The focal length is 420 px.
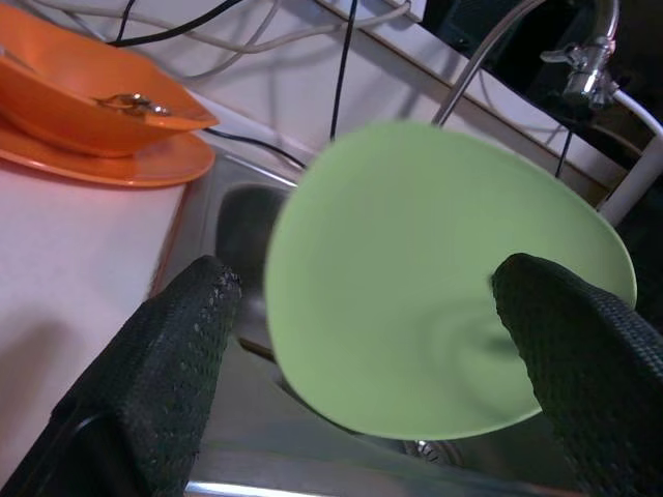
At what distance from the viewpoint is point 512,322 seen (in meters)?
0.095

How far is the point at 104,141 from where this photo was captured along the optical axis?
289 millimetres

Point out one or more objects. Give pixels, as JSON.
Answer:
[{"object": "plate", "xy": [435, 289]}]

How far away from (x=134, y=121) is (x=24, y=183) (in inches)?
2.96

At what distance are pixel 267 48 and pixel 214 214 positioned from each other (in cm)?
27.0

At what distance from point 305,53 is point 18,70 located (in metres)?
0.356

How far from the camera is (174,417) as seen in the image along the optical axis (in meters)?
0.065

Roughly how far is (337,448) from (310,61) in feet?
1.563

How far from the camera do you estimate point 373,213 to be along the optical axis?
0.661ft

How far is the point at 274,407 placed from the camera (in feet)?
0.609

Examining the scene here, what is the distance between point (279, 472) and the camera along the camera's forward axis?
0.524 ft

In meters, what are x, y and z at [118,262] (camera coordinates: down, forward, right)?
(0.008, 0.234, -0.124)

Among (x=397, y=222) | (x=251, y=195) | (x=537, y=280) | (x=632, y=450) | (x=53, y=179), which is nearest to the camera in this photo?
(x=632, y=450)

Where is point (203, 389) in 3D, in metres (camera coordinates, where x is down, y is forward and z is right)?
(0.025, 0.073, -0.024)

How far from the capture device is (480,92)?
55.1 cm

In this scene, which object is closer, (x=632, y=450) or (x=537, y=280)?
(x=632, y=450)

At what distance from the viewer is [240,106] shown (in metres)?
0.545

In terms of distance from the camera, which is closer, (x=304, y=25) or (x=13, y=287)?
(x=13, y=287)
